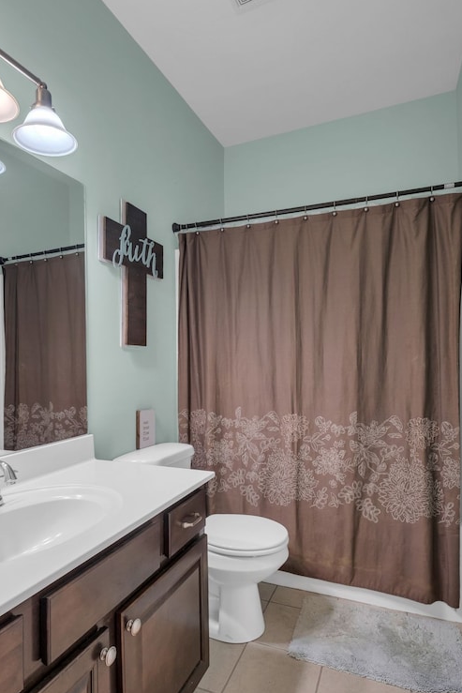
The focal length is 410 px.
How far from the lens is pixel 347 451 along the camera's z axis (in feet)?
6.62

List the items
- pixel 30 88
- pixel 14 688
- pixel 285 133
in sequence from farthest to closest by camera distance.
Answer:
pixel 285 133
pixel 30 88
pixel 14 688

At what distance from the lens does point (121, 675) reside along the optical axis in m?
0.93

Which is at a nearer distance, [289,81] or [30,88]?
[30,88]

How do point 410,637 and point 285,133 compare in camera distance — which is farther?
point 285,133

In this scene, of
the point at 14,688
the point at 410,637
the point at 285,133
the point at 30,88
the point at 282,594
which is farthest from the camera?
the point at 285,133

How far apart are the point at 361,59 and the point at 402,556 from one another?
2405mm

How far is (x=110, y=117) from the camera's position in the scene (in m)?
1.79

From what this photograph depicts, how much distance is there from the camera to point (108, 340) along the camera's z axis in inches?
69.2

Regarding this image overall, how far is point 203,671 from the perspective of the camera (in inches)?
53.0

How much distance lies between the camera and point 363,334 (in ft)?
6.70

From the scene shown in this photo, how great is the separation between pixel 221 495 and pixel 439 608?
3.72 ft

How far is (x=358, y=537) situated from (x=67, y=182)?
202cm

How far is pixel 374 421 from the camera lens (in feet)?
6.52

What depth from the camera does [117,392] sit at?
71.2 inches

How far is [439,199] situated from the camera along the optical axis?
6.24 feet

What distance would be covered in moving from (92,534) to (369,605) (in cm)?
169

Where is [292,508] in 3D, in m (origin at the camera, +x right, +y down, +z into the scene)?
(0.31, 0.83, 2.10)

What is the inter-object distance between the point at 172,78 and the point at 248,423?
187cm

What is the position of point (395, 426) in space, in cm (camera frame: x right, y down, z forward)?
(77, 37, 195)

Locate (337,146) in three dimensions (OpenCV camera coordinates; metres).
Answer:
(0.64, -1.20, 2.57)

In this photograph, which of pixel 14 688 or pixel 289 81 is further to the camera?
pixel 289 81

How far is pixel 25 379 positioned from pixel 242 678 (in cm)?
135
